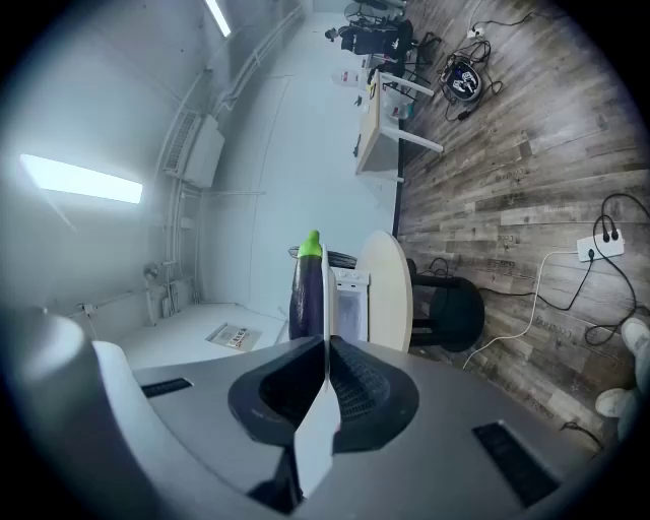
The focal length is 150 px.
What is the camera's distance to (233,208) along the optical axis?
2.105 m

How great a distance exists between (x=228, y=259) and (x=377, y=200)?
245.8 cm

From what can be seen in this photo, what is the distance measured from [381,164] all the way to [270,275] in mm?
2391

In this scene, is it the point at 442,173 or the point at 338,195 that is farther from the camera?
the point at 338,195

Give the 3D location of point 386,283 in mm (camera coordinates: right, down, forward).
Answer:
(266, 107, 675)

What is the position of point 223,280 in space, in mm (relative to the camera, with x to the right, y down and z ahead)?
(-1678, 329, 2195)

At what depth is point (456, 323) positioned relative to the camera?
0.899 meters

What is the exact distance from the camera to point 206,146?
1547 millimetres

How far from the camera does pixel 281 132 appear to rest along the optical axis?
200.2 centimetres

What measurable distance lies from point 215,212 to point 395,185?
9.398ft

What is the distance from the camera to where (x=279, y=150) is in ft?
6.674

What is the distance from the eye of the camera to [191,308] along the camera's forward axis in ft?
5.948

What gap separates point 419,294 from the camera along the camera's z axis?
1469 millimetres

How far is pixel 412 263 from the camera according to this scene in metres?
1.638

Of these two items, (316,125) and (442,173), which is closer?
(442,173)

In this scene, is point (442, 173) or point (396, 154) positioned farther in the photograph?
point (396, 154)

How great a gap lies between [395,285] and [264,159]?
2543mm
